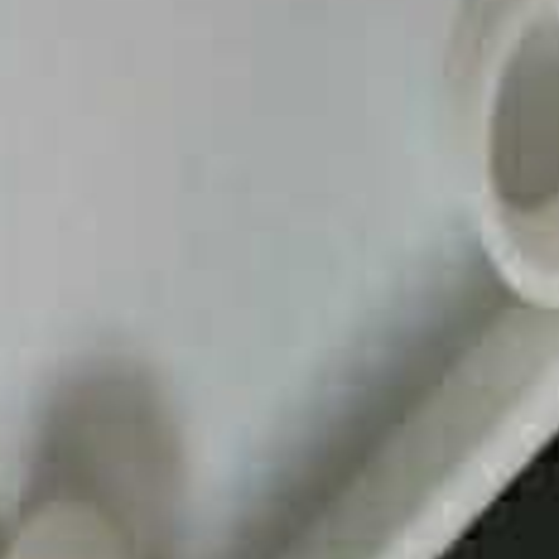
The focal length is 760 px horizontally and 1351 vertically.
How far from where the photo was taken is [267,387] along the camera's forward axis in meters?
0.16

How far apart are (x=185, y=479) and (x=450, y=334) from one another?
0.06m

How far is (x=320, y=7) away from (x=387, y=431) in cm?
5.1

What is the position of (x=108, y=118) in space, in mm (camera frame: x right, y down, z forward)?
(-33, -18, 151)

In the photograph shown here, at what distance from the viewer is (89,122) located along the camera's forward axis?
0.494ft

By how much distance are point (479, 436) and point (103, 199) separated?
0.252 ft

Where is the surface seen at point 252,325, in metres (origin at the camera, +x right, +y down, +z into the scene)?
(-0.005, 0.005, 0.156)

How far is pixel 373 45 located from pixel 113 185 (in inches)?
2.10

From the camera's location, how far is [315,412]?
0.16 meters

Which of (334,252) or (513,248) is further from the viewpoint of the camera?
(334,252)

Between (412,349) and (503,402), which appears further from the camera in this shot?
(412,349)

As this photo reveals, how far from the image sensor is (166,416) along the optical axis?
160 millimetres

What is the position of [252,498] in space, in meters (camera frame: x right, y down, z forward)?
(-0.006, 0.026, 0.162)

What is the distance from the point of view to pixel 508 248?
4.95 inches

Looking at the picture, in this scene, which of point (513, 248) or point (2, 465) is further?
point (2, 465)

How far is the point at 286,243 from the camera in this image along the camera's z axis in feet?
0.50

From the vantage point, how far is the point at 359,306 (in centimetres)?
15.5

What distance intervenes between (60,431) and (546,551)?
107 mm

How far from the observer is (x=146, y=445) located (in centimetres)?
16.1

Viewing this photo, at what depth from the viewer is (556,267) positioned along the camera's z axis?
0.13 meters
